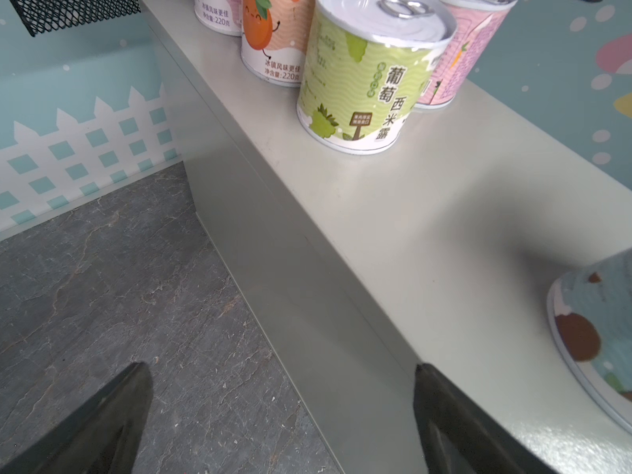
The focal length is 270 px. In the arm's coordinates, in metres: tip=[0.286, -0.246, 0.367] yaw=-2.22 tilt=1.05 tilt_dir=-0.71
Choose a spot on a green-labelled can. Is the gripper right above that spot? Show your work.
Green-labelled can: pixel (358, 82)
Going straight down, the gripper lands at: (253, 408)
Gap right in the picture ~ 0.040 m
Gap up in the picture ~ 0.126 m
Picture right, in the arm's axes = (cos(yaw), sin(yaw)) = (cos(-2.22), sin(-2.22)) = (-0.605, -0.797)
Picture up, in the arm's axes = (-sin(yaw), cos(yaw)) = (0.797, -0.605)
Move = gap right * picture right + gap up * picture up = 0.040 * (-0.605, -0.797) + 0.126 * (0.797, -0.605) = (0.076, -0.108) m
New position = tip + move = (0.286, -0.246) + (0.076, -0.108) = (0.362, -0.354) m
Length of the move = sqrt(0.076**2 + (-0.108)**2) = 0.132 m
Lined up (within 0.02 m)? 0.132 >= 0.02, so no
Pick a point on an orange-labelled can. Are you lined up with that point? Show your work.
Orange-labelled can: pixel (273, 44)
Going straight down, the gripper lands at: (253, 408)
Gap right in the picture ~ -0.004 m
Gap up in the picture ~ 0.185 m
Picture right, in the arm's axes = (cos(yaw), sin(yaw)) = (cos(-2.22), sin(-2.22)) = (-0.605, -0.797)
Picture up, in the arm's axes = (-sin(yaw), cos(yaw)) = (0.797, -0.605)
Move = gap right * picture right + gap up * picture up = -0.004 * (-0.605, -0.797) + 0.185 * (0.797, -0.605) = (0.150, -0.109) m
New position = tip + move = (0.286, -0.246) + (0.150, -0.109) = (0.436, -0.355) m
Length of the move = sqrt(0.150**2 + (-0.109)**2) = 0.185 m
Lined up (within 0.02 m)? 0.185 >= 0.02, so no
